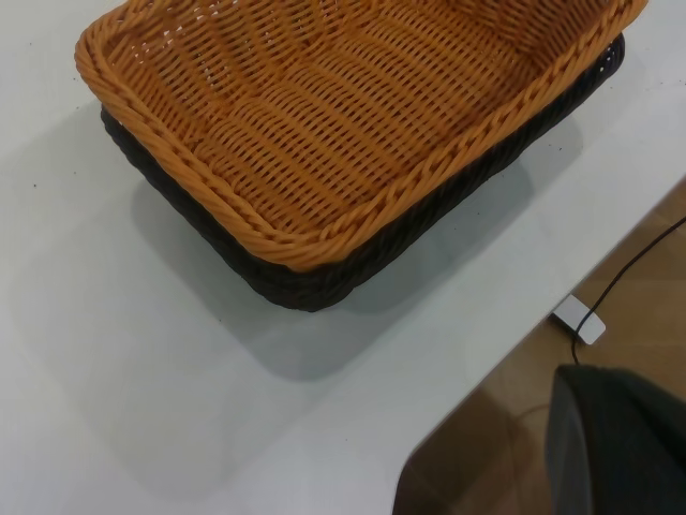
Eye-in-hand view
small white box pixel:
[576, 320]
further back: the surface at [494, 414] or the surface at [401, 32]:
the surface at [494, 414]
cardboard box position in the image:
not in the image
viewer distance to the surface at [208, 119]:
440 millimetres
